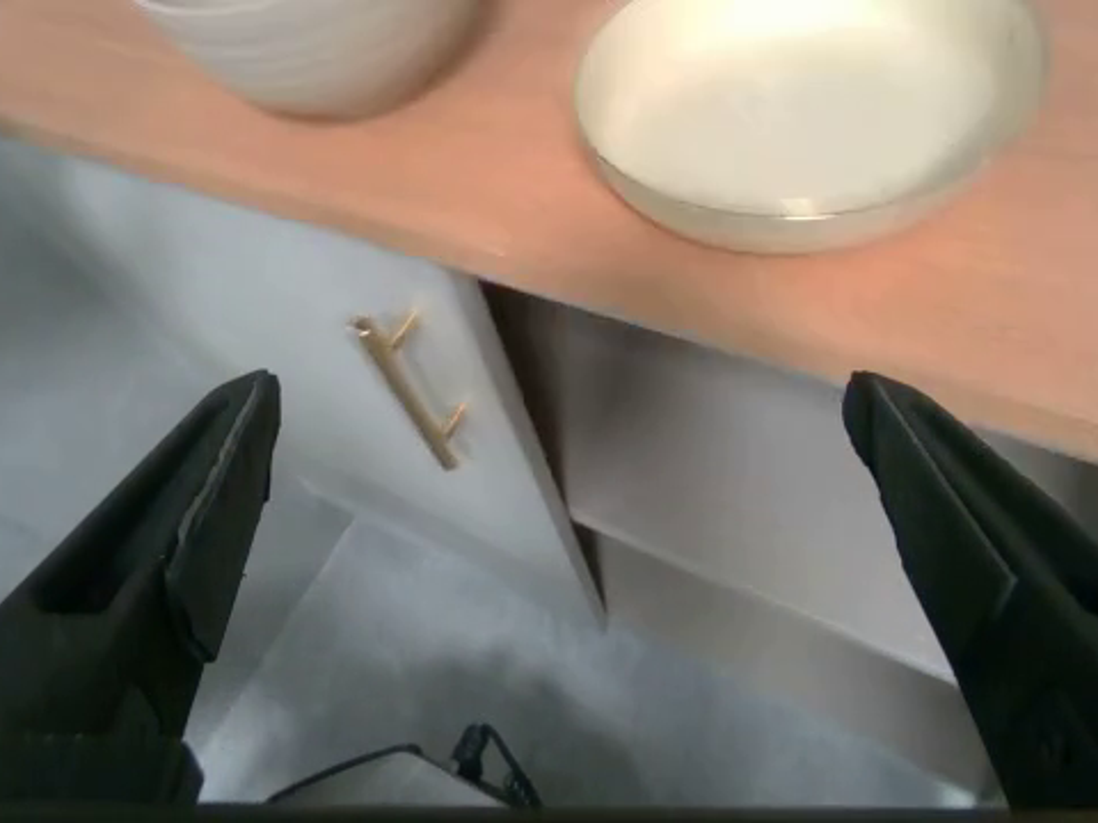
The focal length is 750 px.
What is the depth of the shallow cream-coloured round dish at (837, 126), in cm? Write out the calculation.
Real span ~ 15.0 cm
Opposite edges: (582, 126), (1023, 126)
Span in pixels = 1023 - 582 = 441 px
Distance = focal length * real span / span in pixels = 750 * 15.0 / 441 = 25.5 cm
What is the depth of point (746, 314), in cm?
24.1
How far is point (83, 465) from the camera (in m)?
0.639
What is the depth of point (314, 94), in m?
0.322
